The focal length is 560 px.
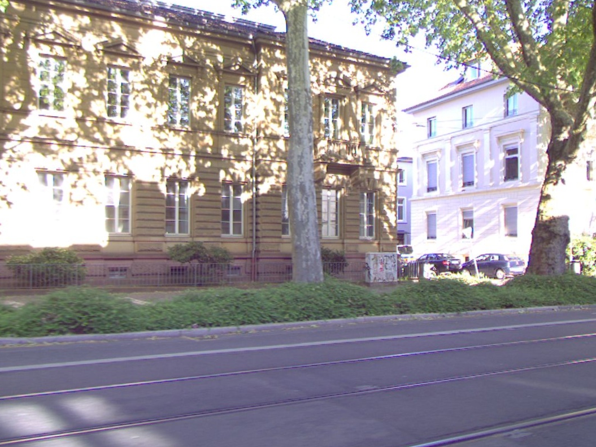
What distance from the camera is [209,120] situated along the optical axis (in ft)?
77.2

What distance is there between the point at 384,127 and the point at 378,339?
20.0 m

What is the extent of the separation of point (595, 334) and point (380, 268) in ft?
43.2

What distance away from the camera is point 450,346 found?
865 cm

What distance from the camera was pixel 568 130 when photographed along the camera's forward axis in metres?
17.6

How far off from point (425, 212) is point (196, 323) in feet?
117

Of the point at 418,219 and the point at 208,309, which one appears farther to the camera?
the point at 418,219

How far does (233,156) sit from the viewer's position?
24003 millimetres

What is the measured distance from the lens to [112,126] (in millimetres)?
21358

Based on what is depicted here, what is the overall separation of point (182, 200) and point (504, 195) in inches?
906

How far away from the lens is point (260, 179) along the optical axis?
79.5ft

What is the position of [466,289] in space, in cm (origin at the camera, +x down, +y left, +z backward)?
(168, -439, -1491)

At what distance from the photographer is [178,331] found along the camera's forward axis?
1013 centimetres

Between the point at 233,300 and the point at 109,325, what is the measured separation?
106 inches

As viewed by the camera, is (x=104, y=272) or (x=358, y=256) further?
(x=358, y=256)

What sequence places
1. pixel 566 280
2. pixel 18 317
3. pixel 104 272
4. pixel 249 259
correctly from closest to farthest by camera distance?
1. pixel 18 317
2. pixel 566 280
3. pixel 104 272
4. pixel 249 259

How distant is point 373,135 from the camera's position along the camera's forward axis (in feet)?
91.5

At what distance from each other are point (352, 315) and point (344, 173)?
15.0m

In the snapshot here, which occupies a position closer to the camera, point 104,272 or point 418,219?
point 104,272

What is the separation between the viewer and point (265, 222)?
24.3 metres

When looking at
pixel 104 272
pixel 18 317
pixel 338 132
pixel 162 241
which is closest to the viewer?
pixel 18 317

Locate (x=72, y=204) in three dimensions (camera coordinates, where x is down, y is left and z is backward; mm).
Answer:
(-701, 8470, -20322)

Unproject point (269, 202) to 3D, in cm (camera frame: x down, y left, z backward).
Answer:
(-87, 128, -2434)
